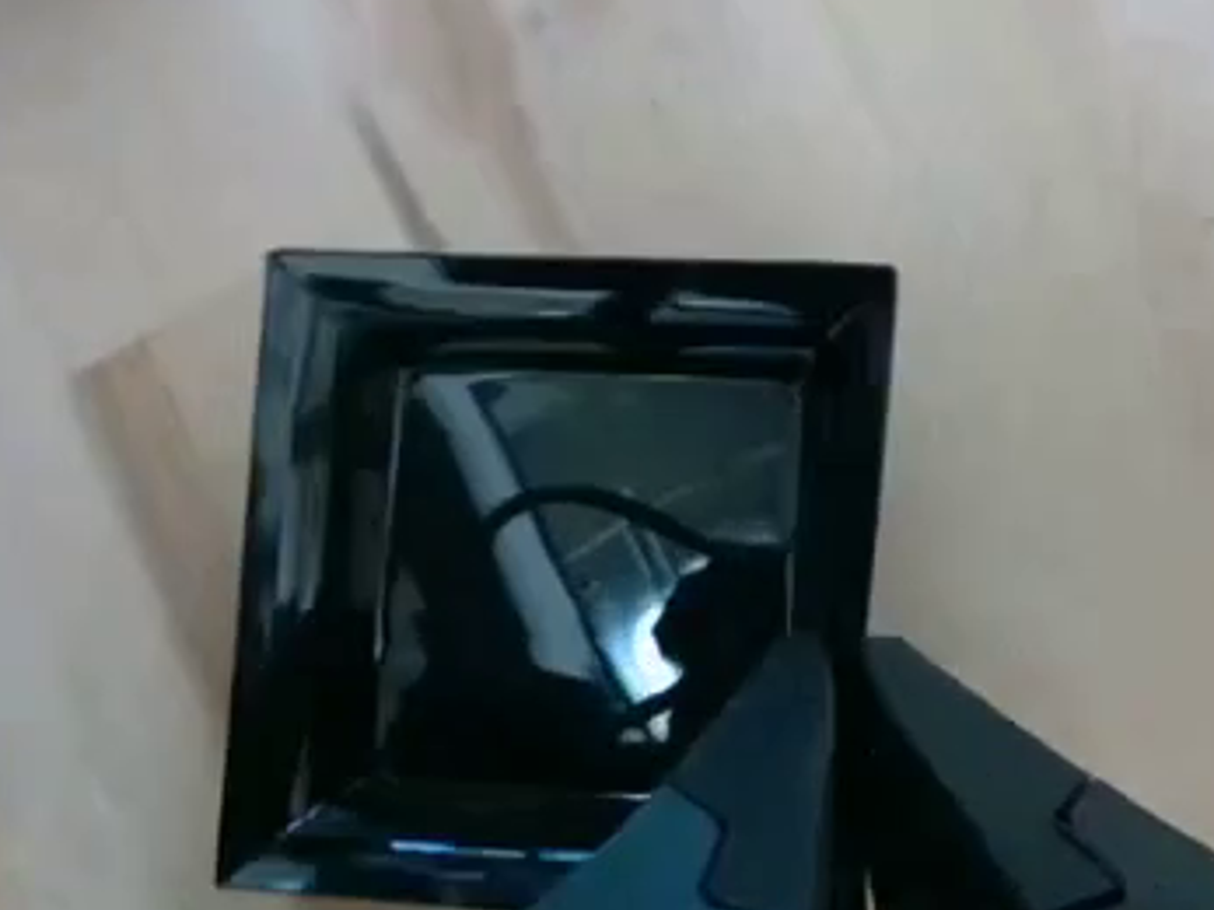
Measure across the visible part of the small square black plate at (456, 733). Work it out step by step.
Real span ≈ 6.3 cm
Edge pixels: (246, 550), (867, 603)
Span in the image = √((867 − 246)² + (603 − 550)²) = 623 px
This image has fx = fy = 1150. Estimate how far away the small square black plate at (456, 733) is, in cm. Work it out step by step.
Distance = focal length × real span ÷ span in the image = 1150 × 6.3 ÷ 623 = 11.6 cm
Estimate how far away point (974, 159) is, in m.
0.123
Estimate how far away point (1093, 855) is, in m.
0.066
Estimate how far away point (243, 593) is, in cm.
11.5
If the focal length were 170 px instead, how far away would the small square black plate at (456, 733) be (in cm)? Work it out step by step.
Distance = focal length × real span ÷ span in the image = 170 × 6.3 ÷ 623 = 1.7 cm
